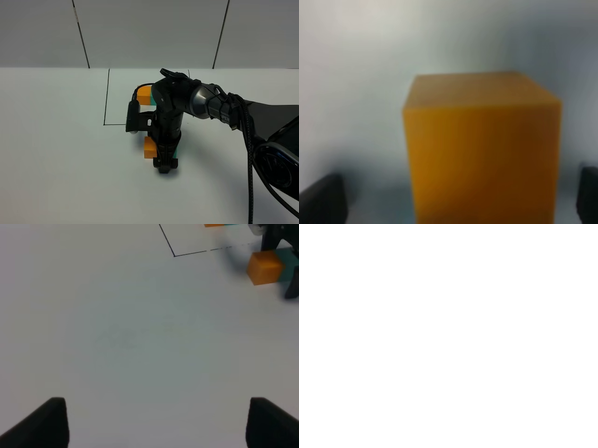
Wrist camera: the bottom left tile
1. The teal-green cube at x=287, y=264 - right of the hand or not? Format: JSON
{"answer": true}
2. Along the approach axis only, how far from the fingertips to the teal-green cube at x=287, y=264 in centimetres? Format: JSON
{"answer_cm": 33.5}
3. In the camera's picture, would you move the gripper up or down to point at the teal-green cube at x=287, y=264? Format: JSON
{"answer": "up"}
